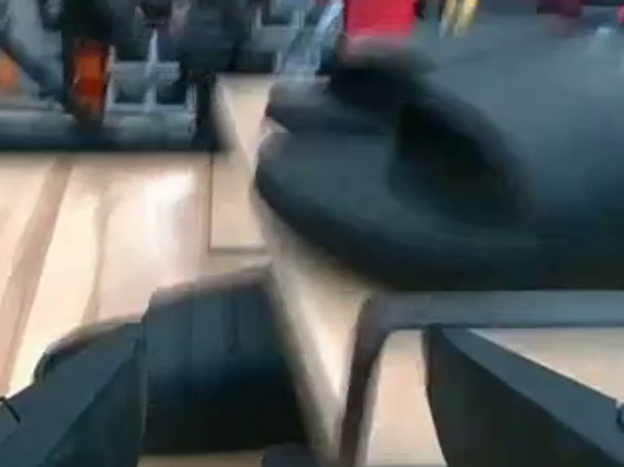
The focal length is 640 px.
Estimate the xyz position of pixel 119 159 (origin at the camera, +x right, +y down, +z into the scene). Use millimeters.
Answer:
(-220, -85, 706)

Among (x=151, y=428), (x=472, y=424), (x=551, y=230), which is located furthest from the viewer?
(x=151, y=428)

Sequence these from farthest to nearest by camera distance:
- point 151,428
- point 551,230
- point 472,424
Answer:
point 151,428
point 551,230
point 472,424

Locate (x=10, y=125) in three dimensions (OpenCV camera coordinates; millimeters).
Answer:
(-355, -128, 713)

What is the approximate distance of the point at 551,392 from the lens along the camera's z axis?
80 millimetres

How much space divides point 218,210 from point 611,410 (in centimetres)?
54.6

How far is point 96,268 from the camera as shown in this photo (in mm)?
479

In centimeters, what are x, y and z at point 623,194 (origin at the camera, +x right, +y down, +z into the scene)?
(8.3, -1.0, 18.5)

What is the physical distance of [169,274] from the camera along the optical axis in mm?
485

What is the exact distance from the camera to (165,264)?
498mm

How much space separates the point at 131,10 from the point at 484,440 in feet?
1.48

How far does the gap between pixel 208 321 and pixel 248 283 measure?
3.8 cm

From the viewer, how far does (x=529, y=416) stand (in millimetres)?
78

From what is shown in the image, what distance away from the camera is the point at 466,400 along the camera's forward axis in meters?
0.09

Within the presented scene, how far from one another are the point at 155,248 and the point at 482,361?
0.46 m

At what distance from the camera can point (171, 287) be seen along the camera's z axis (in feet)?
1.53

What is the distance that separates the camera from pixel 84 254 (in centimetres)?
49.6

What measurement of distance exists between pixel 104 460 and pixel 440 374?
0.05 metres

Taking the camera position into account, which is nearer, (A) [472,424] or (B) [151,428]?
(A) [472,424]

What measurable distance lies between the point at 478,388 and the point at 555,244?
9.9cm

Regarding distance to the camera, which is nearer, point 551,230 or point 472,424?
point 472,424

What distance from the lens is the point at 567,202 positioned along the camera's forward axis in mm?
178
